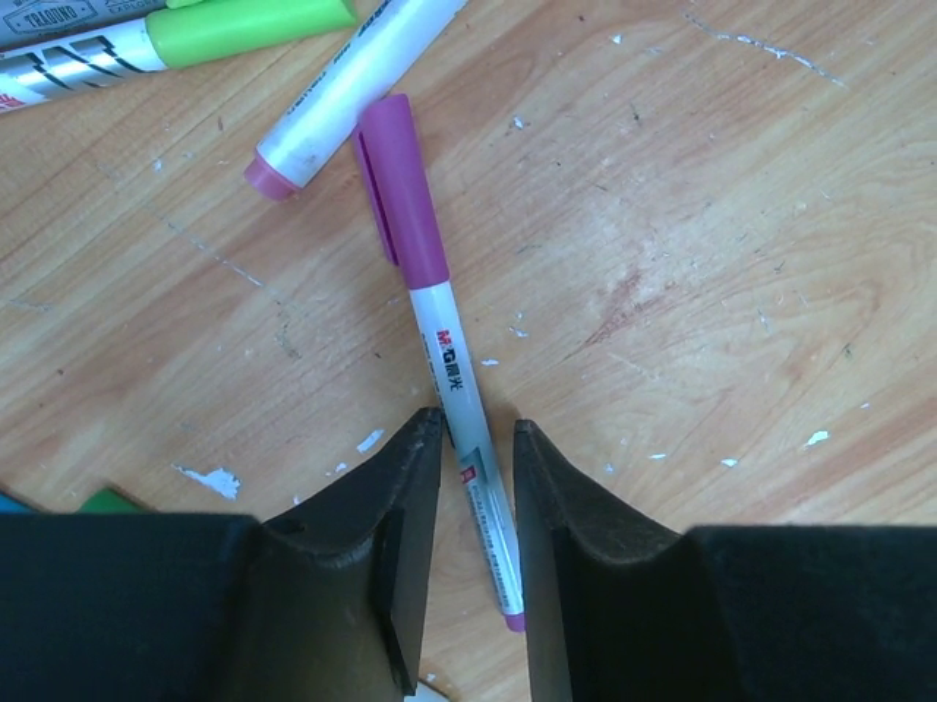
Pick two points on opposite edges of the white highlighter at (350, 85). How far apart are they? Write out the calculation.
Real size ~ 1.1 cm
Opposite edges: (328, 65), (370, 102)
Size in pixels = sqrt((370 - 328)**2 + (102 - 65)**2) = 56 px
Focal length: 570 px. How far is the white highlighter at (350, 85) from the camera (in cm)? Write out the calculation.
Distance from the camera = focal length * real size / size in pixels = 570 * 1.1 / 56 = 11.2 cm
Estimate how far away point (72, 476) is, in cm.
14.9
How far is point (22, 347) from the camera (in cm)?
14.0
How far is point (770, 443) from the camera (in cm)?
16.1
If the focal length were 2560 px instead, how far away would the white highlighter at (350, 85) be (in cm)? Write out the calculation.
Distance from the camera = focal length * real size / size in pixels = 2560 * 1.1 / 56 = 50.3 cm
